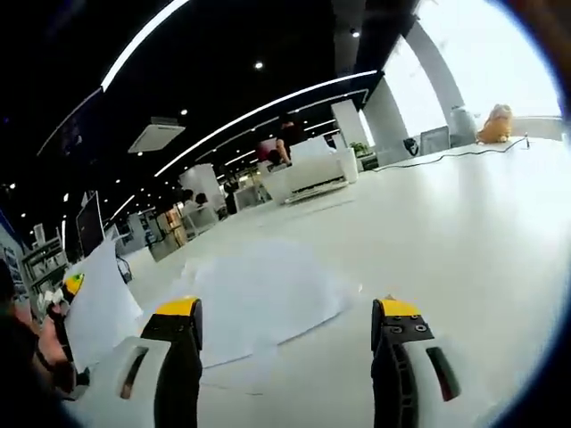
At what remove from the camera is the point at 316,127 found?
5533mm

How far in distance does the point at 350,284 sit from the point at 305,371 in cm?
9.8

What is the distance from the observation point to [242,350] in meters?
0.126

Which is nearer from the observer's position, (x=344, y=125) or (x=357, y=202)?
(x=357, y=202)

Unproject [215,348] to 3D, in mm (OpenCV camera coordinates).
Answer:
(-65, 122, 134)

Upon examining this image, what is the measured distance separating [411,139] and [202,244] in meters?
3.379

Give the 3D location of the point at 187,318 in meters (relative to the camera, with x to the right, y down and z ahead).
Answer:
(-0.050, 0.052, 0.076)

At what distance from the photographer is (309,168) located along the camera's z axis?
77.7 centimetres

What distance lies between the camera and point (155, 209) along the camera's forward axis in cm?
440.0

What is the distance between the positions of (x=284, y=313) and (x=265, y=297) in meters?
0.043

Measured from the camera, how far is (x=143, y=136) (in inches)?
90.14

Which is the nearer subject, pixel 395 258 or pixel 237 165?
pixel 395 258

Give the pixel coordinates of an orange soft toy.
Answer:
(496, 124)

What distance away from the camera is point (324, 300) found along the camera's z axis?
162 millimetres

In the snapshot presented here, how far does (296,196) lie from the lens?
77.0 centimetres

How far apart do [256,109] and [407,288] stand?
448.6 centimetres

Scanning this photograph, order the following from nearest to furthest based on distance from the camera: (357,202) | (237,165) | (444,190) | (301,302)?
(301,302) → (444,190) → (357,202) → (237,165)

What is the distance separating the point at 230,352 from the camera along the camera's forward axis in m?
0.126
